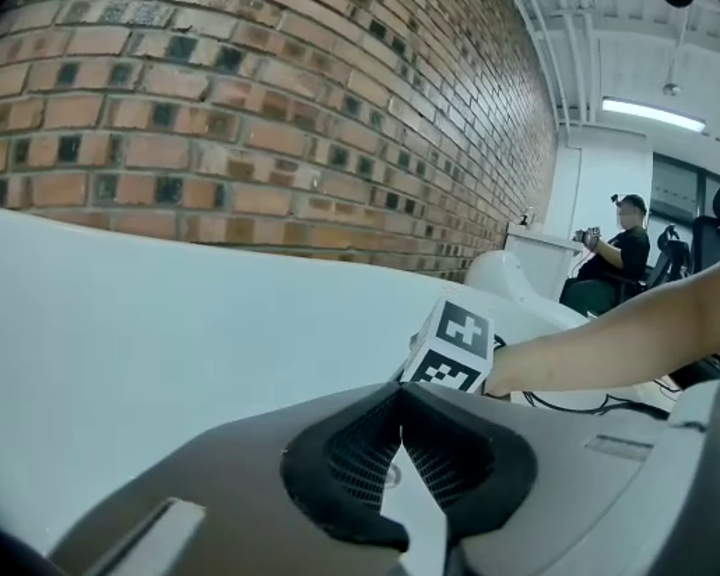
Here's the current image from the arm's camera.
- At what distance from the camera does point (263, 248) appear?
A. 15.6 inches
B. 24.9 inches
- A
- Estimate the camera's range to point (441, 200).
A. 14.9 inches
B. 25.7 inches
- B
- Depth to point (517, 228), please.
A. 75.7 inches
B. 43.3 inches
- B
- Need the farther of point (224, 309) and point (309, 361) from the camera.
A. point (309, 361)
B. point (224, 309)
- A
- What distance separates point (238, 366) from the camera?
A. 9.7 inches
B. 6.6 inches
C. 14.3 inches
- C
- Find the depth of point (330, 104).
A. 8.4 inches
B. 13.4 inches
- B
